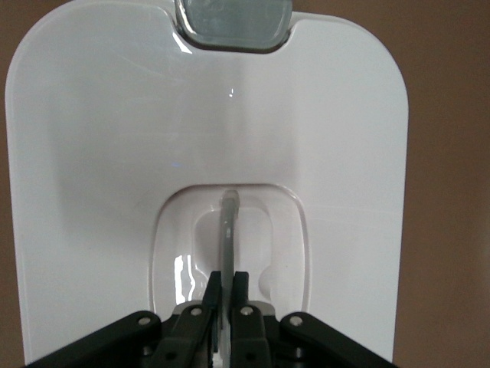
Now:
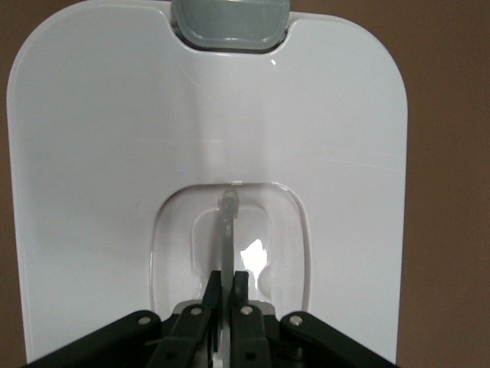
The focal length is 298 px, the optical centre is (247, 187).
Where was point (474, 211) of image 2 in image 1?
[428, 251]
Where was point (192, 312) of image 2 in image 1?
on the gripper
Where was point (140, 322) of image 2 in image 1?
on the gripper
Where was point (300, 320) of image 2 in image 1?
on the gripper
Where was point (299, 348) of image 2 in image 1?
on the gripper
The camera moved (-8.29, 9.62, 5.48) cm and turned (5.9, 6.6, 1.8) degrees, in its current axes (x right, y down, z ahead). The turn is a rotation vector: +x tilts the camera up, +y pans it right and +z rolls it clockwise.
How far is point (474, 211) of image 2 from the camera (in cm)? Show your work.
In image 1: (428, 251)
Lens distortion: small
Corrected for the turn = (428, 251) rotated by (-5.9, -6.6, -1.8) degrees = (390, 274)
Disparity in x = 390 - 474 = -84 px
Pixels from centre = 390 - 247 = 143 px
Depth = (focal length · move right - pixels from centre · move ahead) / disparity = (298 · (-8.29) - 143 · 5.48) / (-84) = (-2470.42 - 783.64) / (-84) = -3254.06 / (-84) = 38.7 cm
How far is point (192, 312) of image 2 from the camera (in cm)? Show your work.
In image 1: it moves with the camera, so can't triangulate
Depth ≈ 11.8 cm
